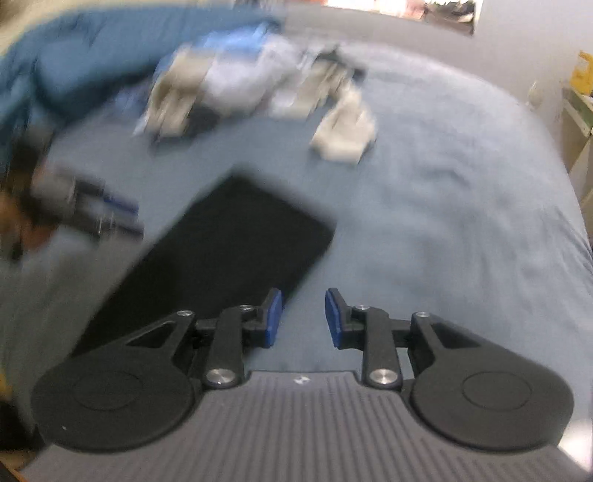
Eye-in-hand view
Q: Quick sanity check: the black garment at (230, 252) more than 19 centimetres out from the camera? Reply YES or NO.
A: YES.
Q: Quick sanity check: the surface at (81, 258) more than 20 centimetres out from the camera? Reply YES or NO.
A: YES.
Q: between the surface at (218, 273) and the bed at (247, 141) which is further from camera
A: The bed at (247, 141).
